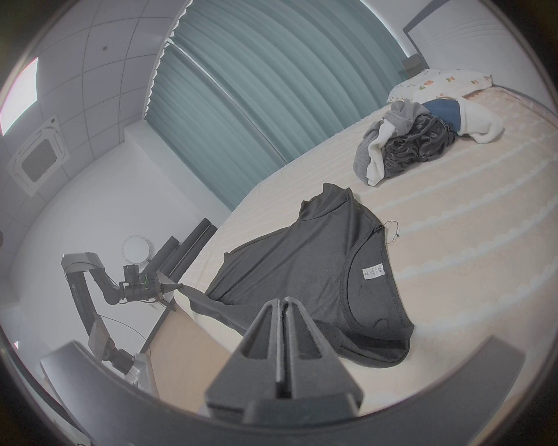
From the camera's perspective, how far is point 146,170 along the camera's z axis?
2.027m

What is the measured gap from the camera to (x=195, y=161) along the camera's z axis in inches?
91.58

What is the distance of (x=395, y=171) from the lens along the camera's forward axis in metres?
0.293

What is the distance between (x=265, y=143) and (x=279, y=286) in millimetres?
1829

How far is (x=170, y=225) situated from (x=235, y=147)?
1668mm

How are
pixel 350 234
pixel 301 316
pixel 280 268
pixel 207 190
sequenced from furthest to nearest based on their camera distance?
pixel 207 190 > pixel 280 268 > pixel 350 234 > pixel 301 316

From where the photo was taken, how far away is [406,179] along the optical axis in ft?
0.895

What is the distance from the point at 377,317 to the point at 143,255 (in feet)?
9.626

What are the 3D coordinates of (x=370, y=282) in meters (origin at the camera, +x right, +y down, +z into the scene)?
(0.134, 0.087, 0.191)

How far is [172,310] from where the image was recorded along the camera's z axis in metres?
1.933

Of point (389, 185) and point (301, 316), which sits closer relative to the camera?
point (301, 316)

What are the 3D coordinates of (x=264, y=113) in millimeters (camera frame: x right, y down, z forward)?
(-162, -1253, 1499)

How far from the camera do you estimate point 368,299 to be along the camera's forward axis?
0.577 ft

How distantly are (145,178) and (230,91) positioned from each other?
6.575 ft

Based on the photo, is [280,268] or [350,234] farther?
[280,268]

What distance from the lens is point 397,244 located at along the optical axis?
0.661ft

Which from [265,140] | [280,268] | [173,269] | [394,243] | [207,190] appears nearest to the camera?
[394,243]

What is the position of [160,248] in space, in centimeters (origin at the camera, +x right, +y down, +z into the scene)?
(-195.4, 41.3, 207.7)

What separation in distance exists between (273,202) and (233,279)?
0.465m

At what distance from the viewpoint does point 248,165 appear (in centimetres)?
205.9

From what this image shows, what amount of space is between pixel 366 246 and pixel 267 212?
549 mm

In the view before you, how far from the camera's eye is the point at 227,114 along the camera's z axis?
5.309 ft
